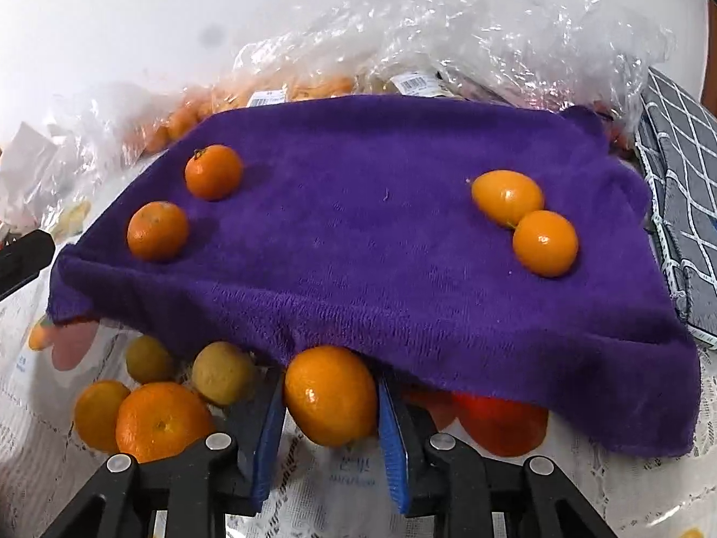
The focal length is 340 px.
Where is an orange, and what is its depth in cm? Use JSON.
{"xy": [331, 395], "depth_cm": 10.0}
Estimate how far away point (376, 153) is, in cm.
23.3
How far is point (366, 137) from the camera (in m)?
0.247
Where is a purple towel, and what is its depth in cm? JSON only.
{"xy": [367, 239], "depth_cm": 17.5}
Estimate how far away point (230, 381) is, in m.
0.119
